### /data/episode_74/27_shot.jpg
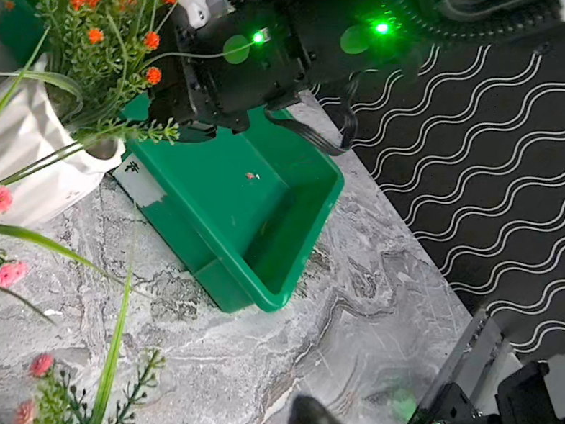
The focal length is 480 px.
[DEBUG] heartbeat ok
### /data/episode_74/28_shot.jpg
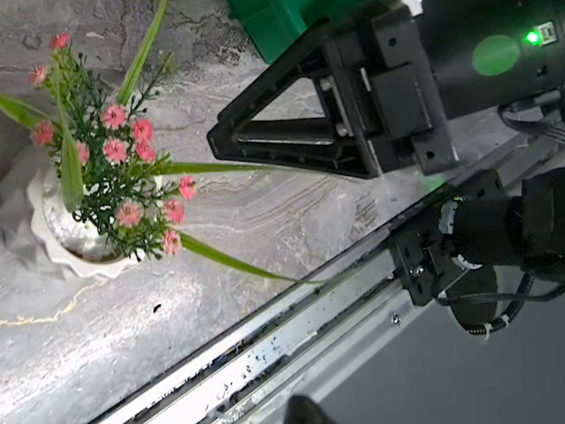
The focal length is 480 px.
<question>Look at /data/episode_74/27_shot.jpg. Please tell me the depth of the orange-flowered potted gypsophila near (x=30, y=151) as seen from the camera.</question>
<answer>around 0.232 m</answer>
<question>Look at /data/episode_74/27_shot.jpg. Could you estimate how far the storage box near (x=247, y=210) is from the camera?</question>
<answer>around 0.569 m</answer>
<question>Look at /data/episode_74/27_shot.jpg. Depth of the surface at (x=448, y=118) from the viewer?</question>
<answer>around 0.817 m</answer>
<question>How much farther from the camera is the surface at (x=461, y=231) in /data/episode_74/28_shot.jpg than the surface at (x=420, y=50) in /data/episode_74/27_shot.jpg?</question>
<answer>0.303 m</answer>
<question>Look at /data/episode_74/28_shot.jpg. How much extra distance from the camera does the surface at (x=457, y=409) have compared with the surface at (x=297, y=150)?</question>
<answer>around 0.334 m</answer>
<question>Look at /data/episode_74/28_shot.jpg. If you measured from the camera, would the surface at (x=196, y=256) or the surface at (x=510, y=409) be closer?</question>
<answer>the surface at (x=196, y=256)</answer>
